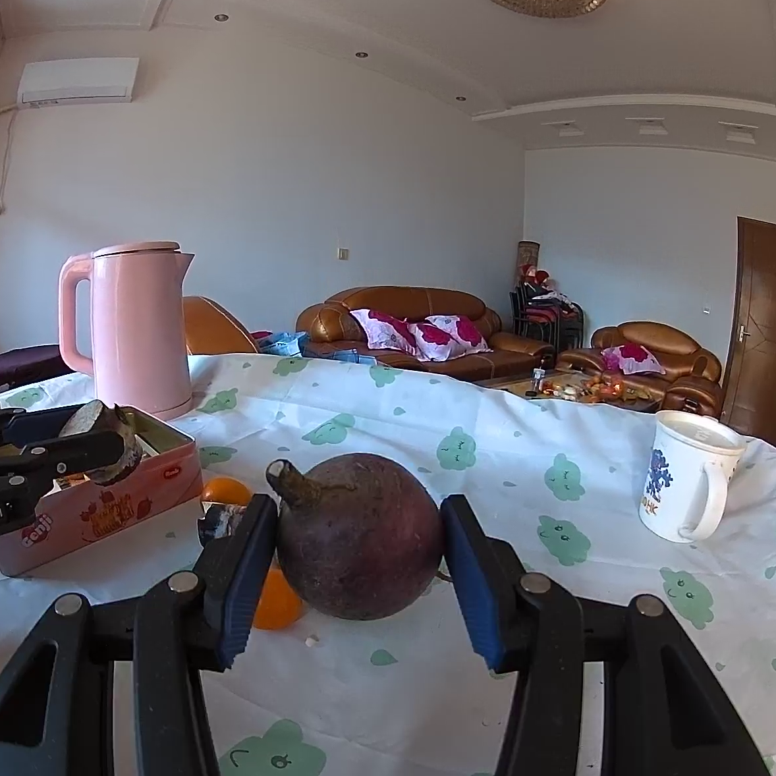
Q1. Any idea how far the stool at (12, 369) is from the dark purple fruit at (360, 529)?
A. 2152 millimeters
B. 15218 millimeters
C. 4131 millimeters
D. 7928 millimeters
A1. A

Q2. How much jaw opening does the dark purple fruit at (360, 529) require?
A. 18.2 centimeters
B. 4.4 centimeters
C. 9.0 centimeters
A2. B

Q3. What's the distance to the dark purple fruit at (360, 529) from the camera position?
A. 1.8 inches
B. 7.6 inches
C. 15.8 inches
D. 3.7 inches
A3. D

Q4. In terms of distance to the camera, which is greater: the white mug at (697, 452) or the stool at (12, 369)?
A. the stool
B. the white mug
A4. A

